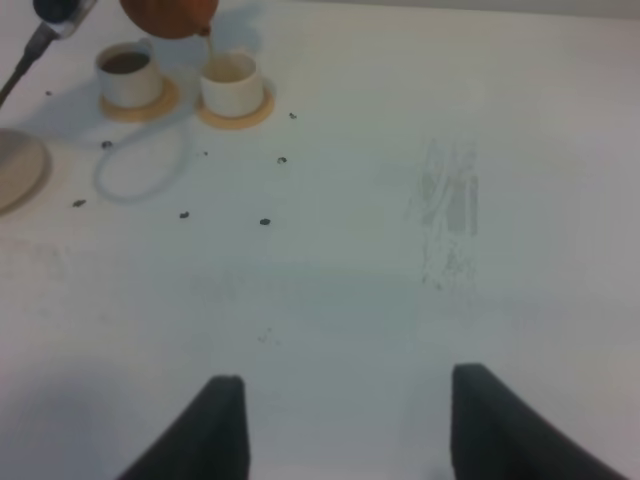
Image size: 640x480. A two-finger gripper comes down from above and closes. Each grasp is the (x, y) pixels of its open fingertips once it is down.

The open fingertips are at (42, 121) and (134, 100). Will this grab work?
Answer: No

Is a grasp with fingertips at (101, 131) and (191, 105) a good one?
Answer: No

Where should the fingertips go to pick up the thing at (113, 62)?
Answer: [[95, 107], [168, 64]]

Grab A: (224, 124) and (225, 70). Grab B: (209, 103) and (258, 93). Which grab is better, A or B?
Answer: A

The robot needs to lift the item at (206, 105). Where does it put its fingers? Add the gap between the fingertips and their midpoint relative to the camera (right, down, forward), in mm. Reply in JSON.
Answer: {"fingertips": [[183, 103], [279, 84]], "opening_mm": 90, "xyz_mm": [-79, -138, 555]}

